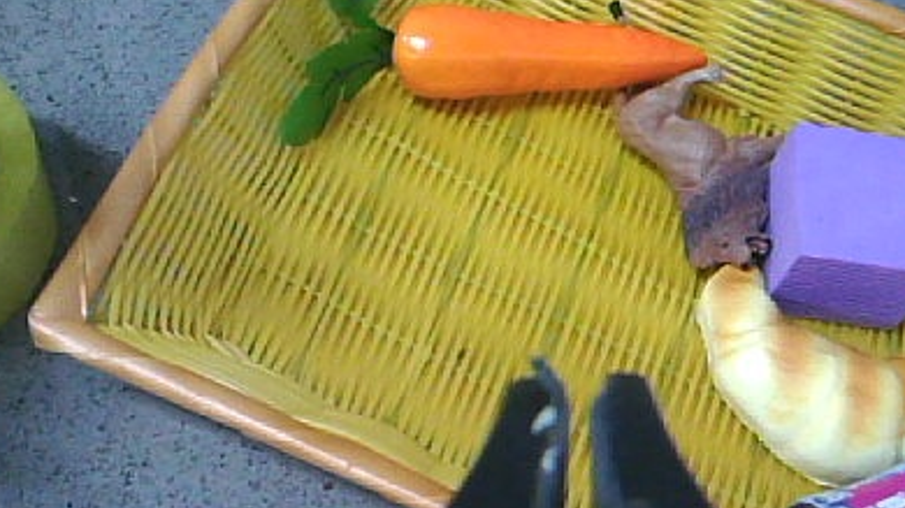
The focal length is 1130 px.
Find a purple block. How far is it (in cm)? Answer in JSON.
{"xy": [859, 230], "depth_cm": 43.7}
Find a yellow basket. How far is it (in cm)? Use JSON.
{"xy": [339, 295], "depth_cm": 43.9}
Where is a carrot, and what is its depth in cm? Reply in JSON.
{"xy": [453, 52], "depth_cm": 47.4}
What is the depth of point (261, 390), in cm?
36.7
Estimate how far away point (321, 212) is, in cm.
45.5
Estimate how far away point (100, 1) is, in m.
0.51
